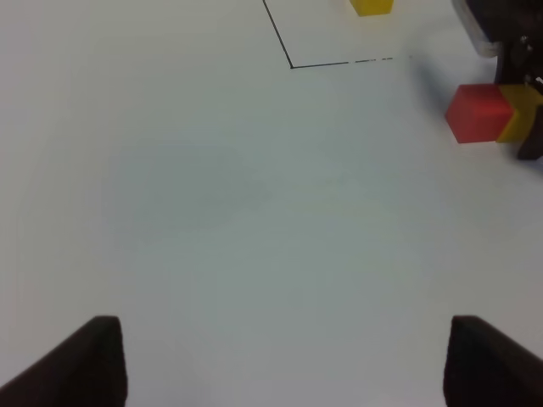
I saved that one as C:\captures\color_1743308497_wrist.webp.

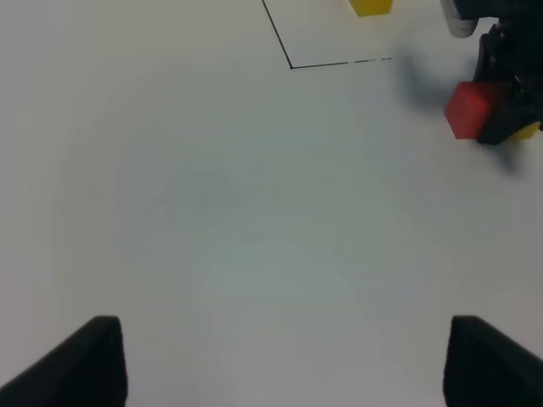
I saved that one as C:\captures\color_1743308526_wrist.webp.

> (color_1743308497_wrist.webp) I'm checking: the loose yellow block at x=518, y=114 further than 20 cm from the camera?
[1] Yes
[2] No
1
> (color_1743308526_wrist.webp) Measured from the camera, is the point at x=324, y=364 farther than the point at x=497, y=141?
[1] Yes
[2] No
2
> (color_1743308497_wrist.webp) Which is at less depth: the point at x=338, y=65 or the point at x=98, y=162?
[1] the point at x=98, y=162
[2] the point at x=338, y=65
1
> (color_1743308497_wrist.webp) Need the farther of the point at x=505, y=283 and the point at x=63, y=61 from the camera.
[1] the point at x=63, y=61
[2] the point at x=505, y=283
1
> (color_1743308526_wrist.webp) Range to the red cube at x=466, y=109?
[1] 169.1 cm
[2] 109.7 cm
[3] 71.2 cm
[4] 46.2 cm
4
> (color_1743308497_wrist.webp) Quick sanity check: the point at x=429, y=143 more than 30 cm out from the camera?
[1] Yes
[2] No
1
